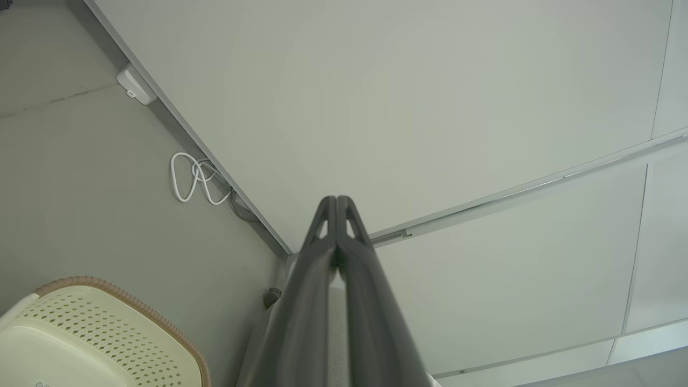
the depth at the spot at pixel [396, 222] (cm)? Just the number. 88.2
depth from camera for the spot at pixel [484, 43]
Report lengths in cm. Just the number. 59.0
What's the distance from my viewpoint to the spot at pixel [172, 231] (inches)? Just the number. 24.6
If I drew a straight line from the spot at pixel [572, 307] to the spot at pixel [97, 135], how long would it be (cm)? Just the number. 178.4
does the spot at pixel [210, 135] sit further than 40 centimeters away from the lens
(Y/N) Y
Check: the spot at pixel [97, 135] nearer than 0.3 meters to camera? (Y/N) N
